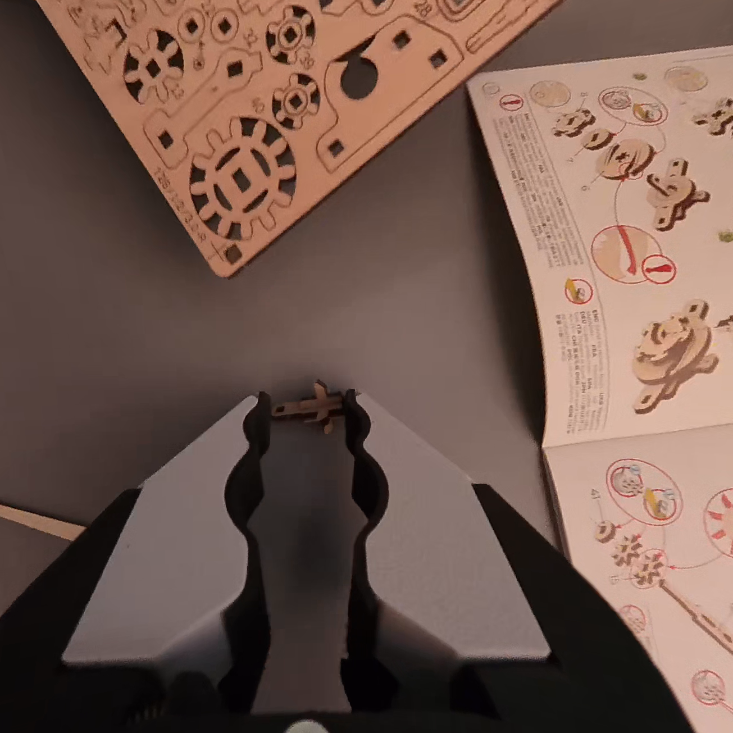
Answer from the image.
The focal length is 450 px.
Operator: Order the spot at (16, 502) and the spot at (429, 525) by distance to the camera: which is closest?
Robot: The spot at (429, 525) is the nearer one.
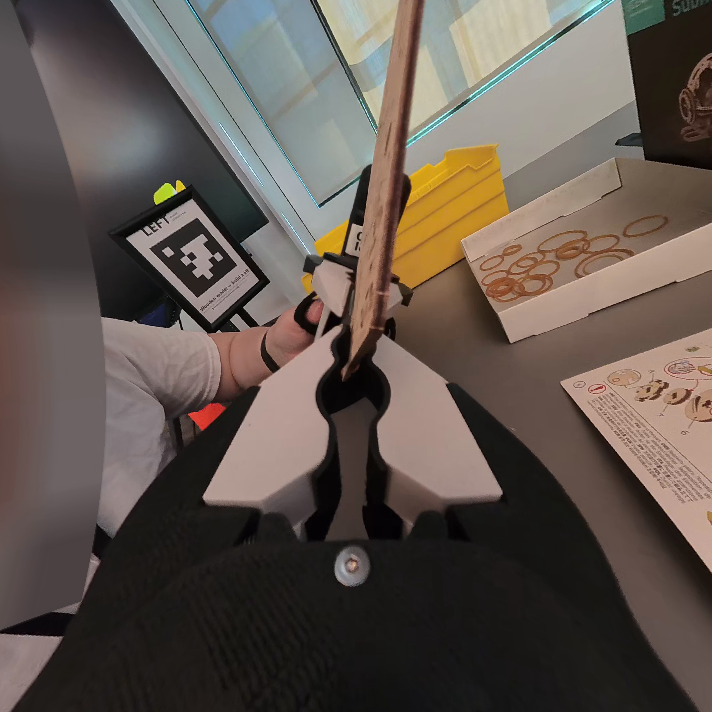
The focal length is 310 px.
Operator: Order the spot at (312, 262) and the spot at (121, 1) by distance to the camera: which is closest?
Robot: The spot at (312, 262) is the nearer one.
